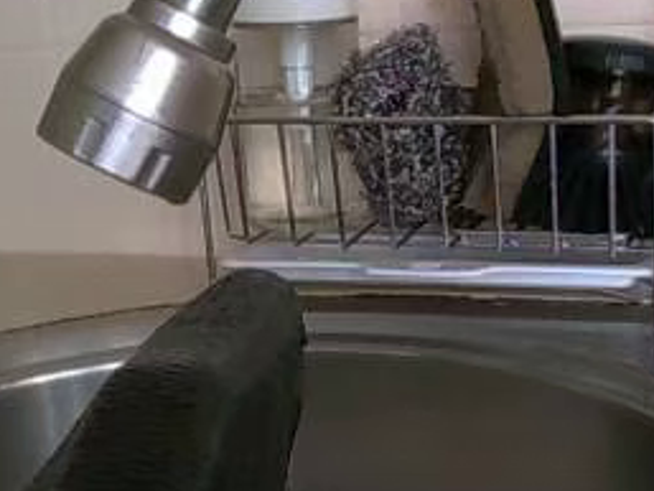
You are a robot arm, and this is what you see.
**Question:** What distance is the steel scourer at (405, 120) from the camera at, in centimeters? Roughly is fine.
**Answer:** 41 centimeters

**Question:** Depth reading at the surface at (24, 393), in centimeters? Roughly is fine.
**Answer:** 42 centimeters

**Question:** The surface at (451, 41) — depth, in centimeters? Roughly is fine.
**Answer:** 46 centimeters

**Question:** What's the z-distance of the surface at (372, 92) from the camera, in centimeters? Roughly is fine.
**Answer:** 42 centimeters

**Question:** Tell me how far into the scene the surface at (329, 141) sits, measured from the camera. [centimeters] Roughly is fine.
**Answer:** 45 centimeters

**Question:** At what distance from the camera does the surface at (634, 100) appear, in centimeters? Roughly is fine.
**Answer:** 40 centimeters

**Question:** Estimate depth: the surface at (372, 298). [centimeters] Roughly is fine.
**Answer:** 45 centimeters

